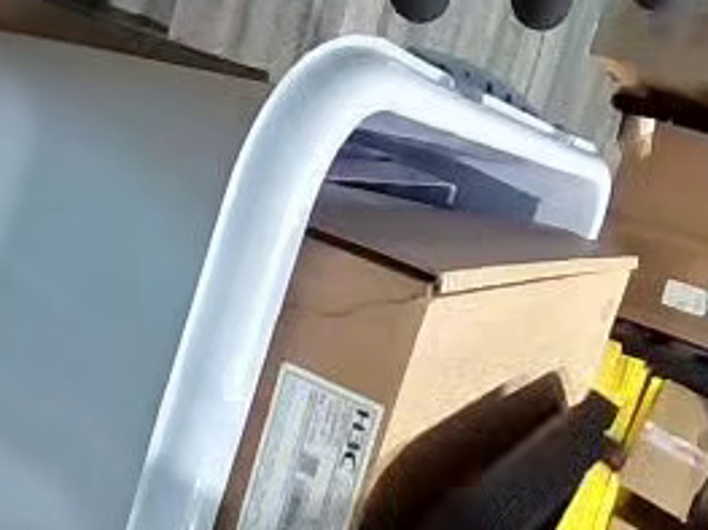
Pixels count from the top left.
Estimate how far from the lens the point at (289, 480) is. Give it in mm. about 369 millimetres
Estimate how far from the lens the point at (698, 402) is. Give it in mm. about 1577 millimetres
Estimate how far from the lens the point at (356, 447) is. Give it in mm. about 358 millimetres
Estimate how far from the lens the point at (563, 321) is. Give it in mm. about 476 millimetres
Estimate how far from the lens the point at (580, 299) is. Give it in mm. about 487 millimetres
Estimate how far from the lens the point at (52, 76) is. Give it in mm. about 443 millimetres
Depth of the point at (442, 286) from the viewer (mm)? about 339 millimetres
